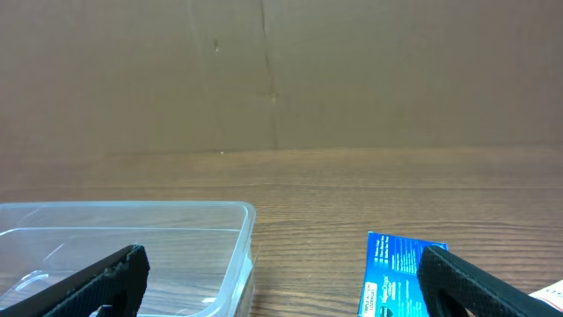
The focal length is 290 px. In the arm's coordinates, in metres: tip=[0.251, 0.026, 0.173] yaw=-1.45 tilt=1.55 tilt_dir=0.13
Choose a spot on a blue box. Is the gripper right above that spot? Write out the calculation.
Blue box: at (397, 273)
Spot straight below the gripper: below the picture
Error right in the picture ≈ 0.099 m
Error up in the picture ≈ 0.129 m
Picture right, in the arm's axes = (cos(yaw), sin(yaw)) = (cos(-1.45), sin(-1.45)) = (0.121, -0.993)
Picture up, in the arm's axes = (-sin(yaw), cos(yaw)) = (0.993, 0.121)
Move = error right * picture right + error up * picture up = 0.099 * (0.121, -0.993) + 0.129 * (0.993, 0.121) = (0.140, -0.083) m
New position = tip + move = (0.251, 0.026) + (0.140, -0.083) = (0.391, -0.057) m
Distance to move = sqrt(0.140^2 + (-0.083)^2) = 0.163 m
Lined up (within 0.02 m)? 0.163 >= 0.02, so no
